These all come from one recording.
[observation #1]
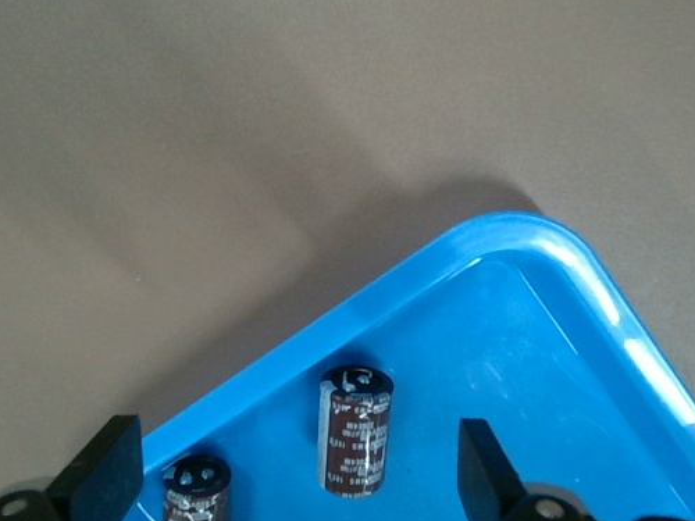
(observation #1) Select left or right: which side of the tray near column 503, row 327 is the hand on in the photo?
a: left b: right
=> a
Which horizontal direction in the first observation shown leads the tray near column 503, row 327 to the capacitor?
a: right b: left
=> b
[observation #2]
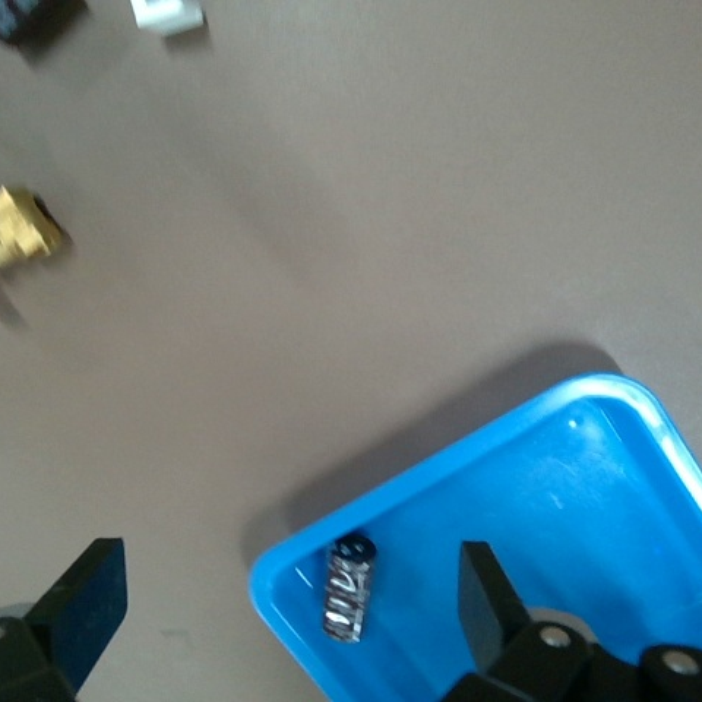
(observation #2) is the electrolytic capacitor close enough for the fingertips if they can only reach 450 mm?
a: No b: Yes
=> b
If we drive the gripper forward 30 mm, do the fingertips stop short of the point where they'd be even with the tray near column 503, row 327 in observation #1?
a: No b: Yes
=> b
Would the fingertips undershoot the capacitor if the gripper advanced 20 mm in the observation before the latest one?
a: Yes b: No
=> a
